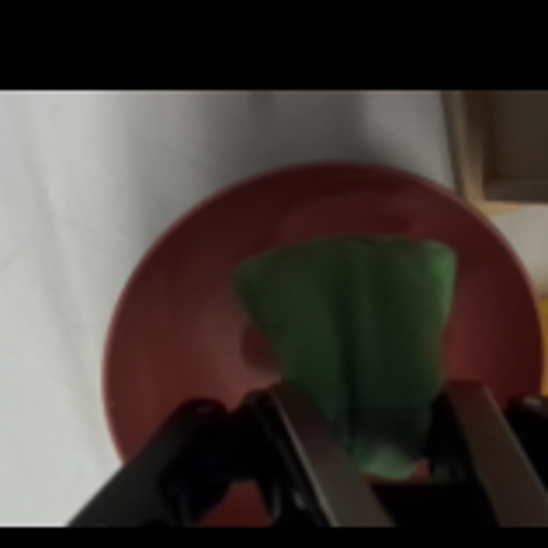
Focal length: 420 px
Can you tell how far the pink bowl at 171,338 is from the camera (cm)?
=> 18.9 centimeters
Distance of the triangle at 355,338 from camera < 30 centimeters?
=> Yep
Am I right that the point at 518,300 is closer to the camera than the point at 123,241, or not?
=> Yep
the point at 463,189 vs the point at 421,258, which is further away
=> The point at 463,189
Quick one: depth of the point at 379,130 (cm)?
=> 20.5 centimeters
